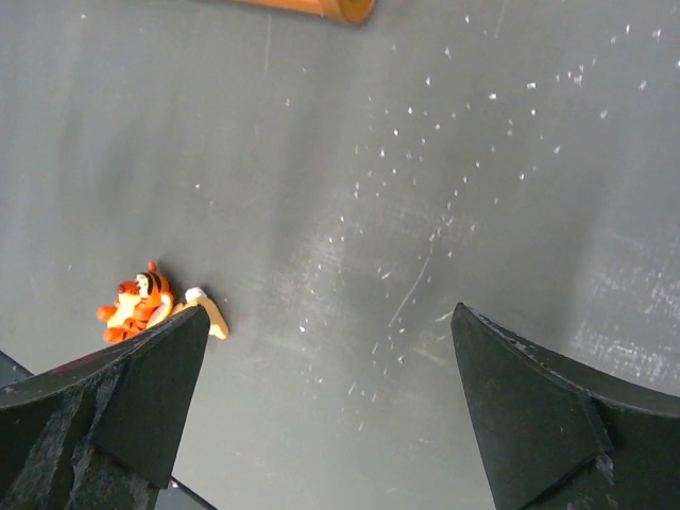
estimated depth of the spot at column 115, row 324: 25.9 centimeters.
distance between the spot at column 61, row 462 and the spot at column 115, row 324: 21.1 centimeters.
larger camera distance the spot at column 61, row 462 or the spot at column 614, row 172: The spot at column 614, row 172.
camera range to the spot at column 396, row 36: 20.0 centimeters.
